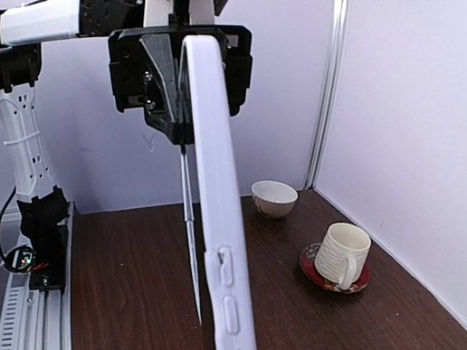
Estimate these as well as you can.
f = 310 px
Does the white bowl at 275,198 measure more than 7.3 cm in width?
[a] Yes
[b] No
Answer: a
In camera depth, does carrying the white mug to the white bowl at 275,198 take it farther from the lens or closer to the lens?
[a] farther
[b] closer
Answer: a
Which way in the image, up or down, should the robot move the white mug to put it at the white bowl at 275,198?
[a] up
[b] down
Answer: a
With the white bowl at 275,198 as the reference, is the red saucer at 308,255 down or up on screen?
[a] up
[b] down
Answer: b
Without touching the camera, which way should the red saucer at 308,255 be moved sideways so that it's centred horizontally in the frame?
[a] right
[b] left
Answer: b
